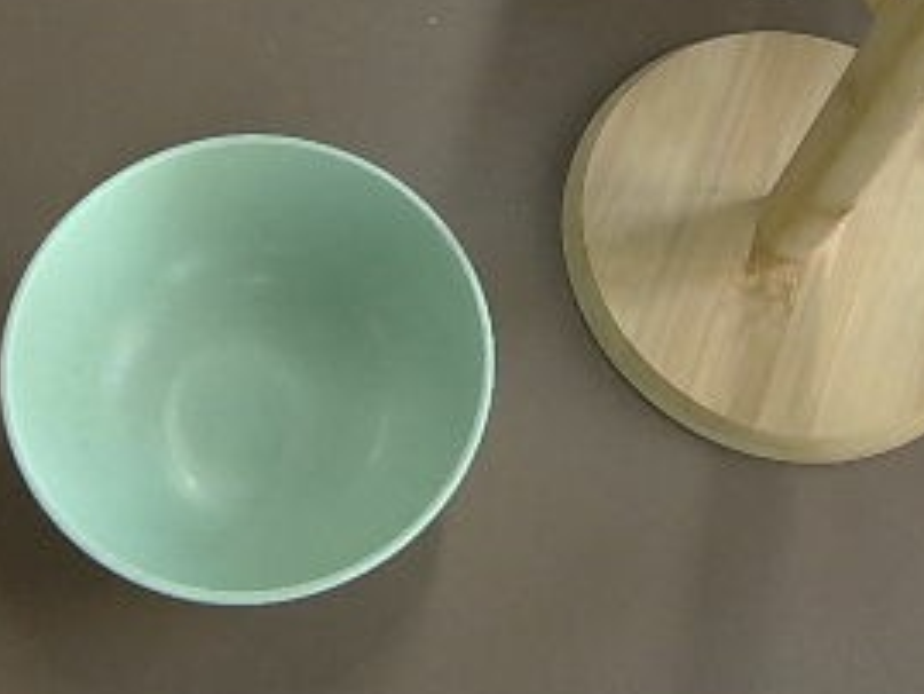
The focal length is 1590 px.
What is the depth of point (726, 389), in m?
0.495
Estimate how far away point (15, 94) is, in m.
0.529
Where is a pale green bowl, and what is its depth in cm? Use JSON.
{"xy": [249, 348], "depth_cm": 48.2}
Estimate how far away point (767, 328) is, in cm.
50.5
